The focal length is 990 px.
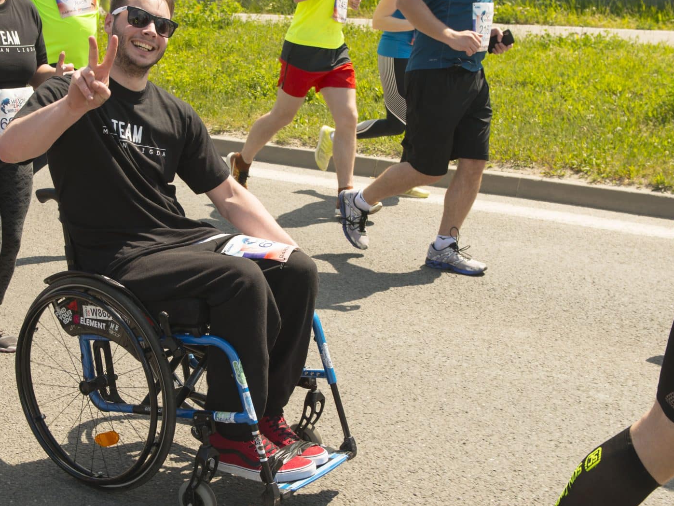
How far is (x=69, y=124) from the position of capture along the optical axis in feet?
9.87

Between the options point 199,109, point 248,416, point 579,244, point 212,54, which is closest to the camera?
point 248,416

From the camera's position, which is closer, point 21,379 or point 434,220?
point 21,379

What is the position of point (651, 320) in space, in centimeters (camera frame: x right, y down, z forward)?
(155, 33, 497)

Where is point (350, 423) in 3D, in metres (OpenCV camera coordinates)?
(0.05, 0.65, 3.82)

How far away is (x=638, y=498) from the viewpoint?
8.07 ft

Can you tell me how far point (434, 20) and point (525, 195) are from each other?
7.73 ft

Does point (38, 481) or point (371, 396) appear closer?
point (38, 481)

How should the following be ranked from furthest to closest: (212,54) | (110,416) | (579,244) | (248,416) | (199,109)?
(212,54) > (199,109) > (579,244) > (110,416) > (248,416)

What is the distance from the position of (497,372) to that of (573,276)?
1.50 meters

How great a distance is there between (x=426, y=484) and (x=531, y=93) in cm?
634

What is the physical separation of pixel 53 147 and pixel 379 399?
1.66 m

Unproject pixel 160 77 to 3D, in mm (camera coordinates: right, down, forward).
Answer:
(-1897, -1890, 10534)

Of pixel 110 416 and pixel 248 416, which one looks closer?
pixel 248 416

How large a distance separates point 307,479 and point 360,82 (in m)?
7.05

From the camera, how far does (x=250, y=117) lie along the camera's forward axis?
30.1 ft

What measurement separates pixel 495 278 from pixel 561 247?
2.54ft

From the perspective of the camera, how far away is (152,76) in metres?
10.7

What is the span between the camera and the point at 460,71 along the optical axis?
5.47 m

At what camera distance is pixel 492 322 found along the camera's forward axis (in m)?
4.93

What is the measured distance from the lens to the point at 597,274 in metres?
5.65

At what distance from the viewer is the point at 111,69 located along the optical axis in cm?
323

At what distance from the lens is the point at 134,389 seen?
384cm
